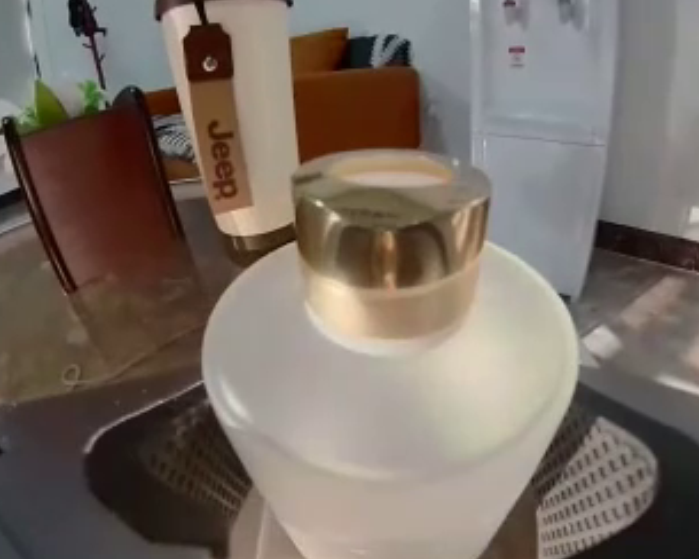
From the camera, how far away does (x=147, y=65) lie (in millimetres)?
2119

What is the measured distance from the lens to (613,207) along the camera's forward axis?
2.646ft

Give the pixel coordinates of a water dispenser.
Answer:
(544, 76)

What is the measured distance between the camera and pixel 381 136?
1.027 m

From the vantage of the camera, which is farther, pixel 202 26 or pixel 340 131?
pixel 340 131

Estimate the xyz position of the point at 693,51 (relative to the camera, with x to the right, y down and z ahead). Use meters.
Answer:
(0.800, -0.488, 0.444)

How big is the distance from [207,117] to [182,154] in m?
1.052

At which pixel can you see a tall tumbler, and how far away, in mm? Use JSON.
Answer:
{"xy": [232, 101], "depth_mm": 180}

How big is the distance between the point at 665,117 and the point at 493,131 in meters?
0.483

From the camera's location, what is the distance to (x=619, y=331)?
2.180 feet

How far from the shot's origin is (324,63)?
108.2 centimetres

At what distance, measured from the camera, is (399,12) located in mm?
936

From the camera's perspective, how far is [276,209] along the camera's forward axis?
0.760 feet

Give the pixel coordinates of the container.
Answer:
(388,399)

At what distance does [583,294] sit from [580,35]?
2.040 ft

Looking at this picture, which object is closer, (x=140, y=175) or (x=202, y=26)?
(x=202, y=26)

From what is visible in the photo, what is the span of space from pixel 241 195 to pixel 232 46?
3.47 inches

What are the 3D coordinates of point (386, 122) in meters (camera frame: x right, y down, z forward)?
(0.110, -0.498, 1.018)

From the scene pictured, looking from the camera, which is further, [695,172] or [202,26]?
[695,172]

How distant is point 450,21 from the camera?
33.03 inches
